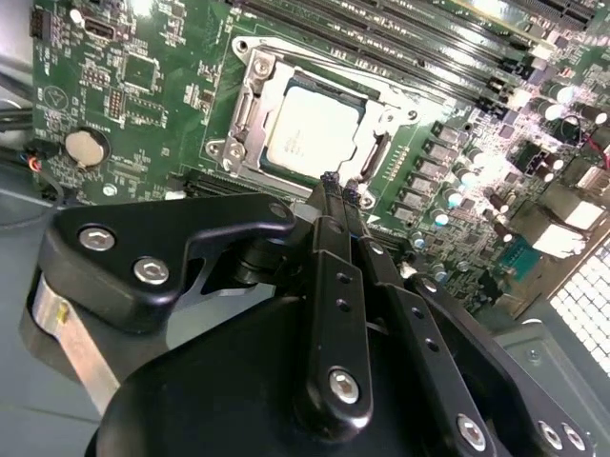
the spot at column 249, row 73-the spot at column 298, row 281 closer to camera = spot at column 298, row 281
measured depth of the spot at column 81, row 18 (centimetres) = 16.6
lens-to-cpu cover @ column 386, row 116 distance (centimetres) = 19.6
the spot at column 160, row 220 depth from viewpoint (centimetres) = 8.5
